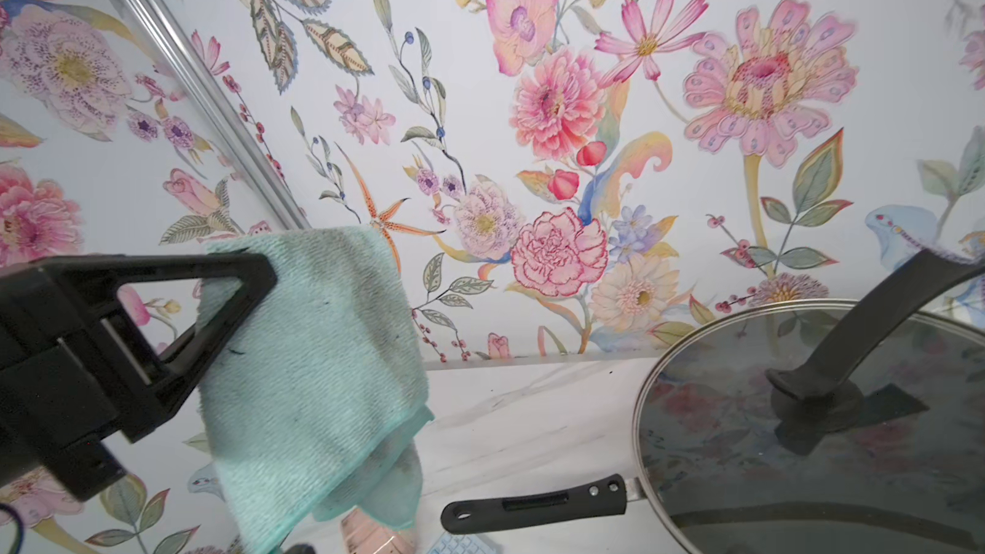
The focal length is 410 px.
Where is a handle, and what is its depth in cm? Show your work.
Location: (597, 498)
Edge pixels: (441, 523), (626, 492)
Span in pixels = sqrt((626 - 441)^2 + (523 - 492)^2) = 188 px
Real span: about 16.6 cm
Distance = focal length * real span / span in pixels = 410 * 16.6 / 188 = 36.2 cm
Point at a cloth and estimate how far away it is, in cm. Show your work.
Location: (315, 385)
Edge pixels: (277, 234), (341, 513)
Span in pixels = sqrt((341 - 277)^2 + (513 - 234)^2) = 286 px
Real span: about 15.4 cm
Distance = focal length * real span / span in pixels = 410 * 15.4 / 286 = 22.1 cm
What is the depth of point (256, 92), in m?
0.61
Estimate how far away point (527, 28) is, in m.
0.45
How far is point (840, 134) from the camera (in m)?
0.42
